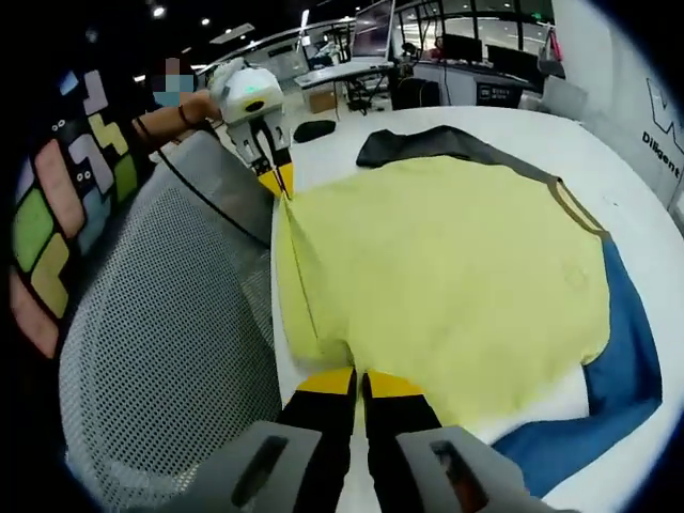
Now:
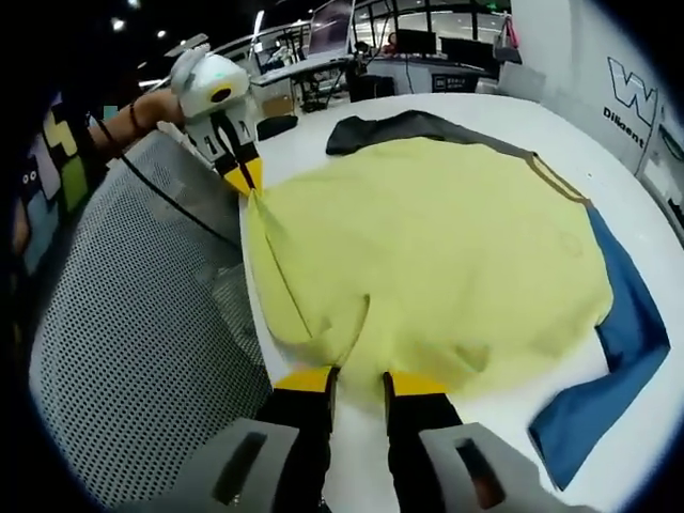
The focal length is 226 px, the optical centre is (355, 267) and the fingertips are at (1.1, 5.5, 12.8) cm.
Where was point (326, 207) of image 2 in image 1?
[347, 218]
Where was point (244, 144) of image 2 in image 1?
[279, 150]
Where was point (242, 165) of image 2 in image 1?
[275, 168]
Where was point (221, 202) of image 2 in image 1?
[258, 199]
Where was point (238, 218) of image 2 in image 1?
[271, 216]
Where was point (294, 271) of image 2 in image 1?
[312, 277]
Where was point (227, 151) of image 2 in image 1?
[262, 154]
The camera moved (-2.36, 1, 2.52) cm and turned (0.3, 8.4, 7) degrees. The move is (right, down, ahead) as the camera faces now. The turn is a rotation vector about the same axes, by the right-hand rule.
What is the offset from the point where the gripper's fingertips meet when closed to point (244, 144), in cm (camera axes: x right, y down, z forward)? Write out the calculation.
In image 1: (279, 150)
Lens distortion: too large to triangulate
Depth ≈ 21.1 cm
Right of the camera ≈ -12.9 cm
Down from the camera ≈ -14.3 cm
From the fingertips = (right, down, depth) - fingertips = (-12.9, -14.3, 21.1) - (1.1, 5.5, 12.8) = (-14.0, -19.8, 8.3) cm
Between the fingers? no
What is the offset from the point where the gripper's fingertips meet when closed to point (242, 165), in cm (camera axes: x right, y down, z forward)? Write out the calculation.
In image 1: (275, 168)
Lens distortion: too large to triangulate
Depth ≈ 21.8 cm
Right of the camera ≈ -13.1 cm
Down from the camera ≈ -11.9 cm
From the fingertips = (right, down, depth) - fingertips = (-13.1, -11.9, 21.8) - (1.1, 5.5, 12.8) = (-14.2, -17.4, 9.0) cm
Between the fingers? no
